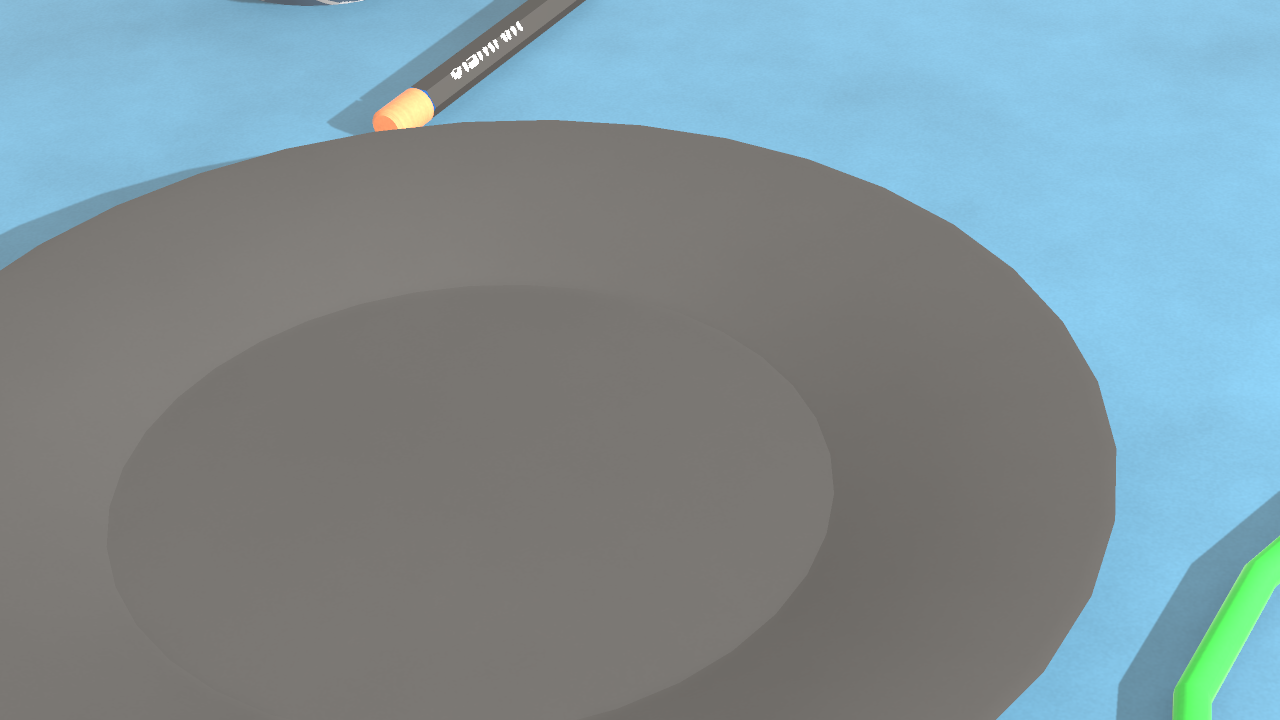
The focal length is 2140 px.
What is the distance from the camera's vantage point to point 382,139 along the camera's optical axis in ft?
1.621

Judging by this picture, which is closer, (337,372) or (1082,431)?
(1082,431)

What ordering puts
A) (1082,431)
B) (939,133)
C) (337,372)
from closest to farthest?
(1082,431), (337,372), (939,133)

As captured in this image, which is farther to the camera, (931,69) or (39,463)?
(931,69)

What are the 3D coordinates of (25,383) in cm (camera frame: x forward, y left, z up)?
(42.7, 12.2, -0.5)

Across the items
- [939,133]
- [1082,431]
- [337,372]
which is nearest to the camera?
[1082,431]

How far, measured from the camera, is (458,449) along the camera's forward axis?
417mm

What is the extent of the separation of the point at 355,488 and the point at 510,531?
3.3 cm

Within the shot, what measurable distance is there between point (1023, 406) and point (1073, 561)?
48 millimetres

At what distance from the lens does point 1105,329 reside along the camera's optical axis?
45.0 centimetres

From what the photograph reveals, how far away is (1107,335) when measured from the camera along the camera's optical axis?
0.448m

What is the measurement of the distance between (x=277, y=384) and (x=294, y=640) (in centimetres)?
7.9

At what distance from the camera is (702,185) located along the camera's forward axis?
47.7 centimetres

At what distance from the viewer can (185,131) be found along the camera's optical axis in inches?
21.08

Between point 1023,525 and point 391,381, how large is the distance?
5.30 inches

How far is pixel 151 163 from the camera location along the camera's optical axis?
52.3 cm

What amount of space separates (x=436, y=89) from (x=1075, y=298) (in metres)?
0.170

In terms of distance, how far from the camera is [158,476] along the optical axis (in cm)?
41.3

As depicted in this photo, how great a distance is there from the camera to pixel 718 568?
1.263 feet

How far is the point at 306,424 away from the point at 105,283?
0.204 ft

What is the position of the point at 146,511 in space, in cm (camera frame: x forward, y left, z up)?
(40.4, 9.3, -2.9)

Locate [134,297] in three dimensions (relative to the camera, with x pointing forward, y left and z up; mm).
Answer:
(452, 107, 13)

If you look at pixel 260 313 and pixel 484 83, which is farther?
pixel 484 83
